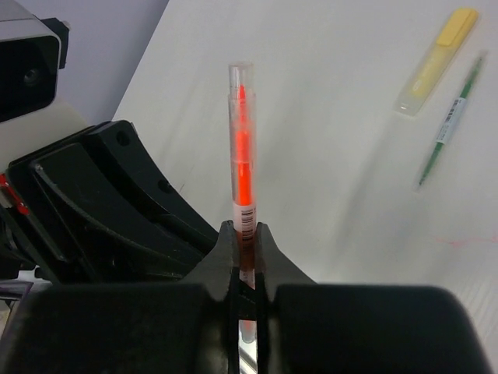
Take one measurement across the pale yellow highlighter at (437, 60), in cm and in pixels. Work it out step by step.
True span ≈ 2.3 cm
Opposite edges: (427, 54), (446, 66)
Apparent span = √((446 − 427)² + (66 − 54)²) = 22 px
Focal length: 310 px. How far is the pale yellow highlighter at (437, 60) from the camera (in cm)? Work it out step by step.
Depth = focal length × true span ÷ apparent span = 310 × 2.3 ÷ 22 = 32.4 cm
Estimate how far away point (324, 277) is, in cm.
33.3
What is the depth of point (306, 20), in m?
0.426
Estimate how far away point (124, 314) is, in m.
0.032
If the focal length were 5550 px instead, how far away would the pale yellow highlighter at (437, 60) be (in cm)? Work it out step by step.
Depth = focal length × true span ÷ apparent span = 5550 × 2.3 ÷ 22 = 580.2 cm
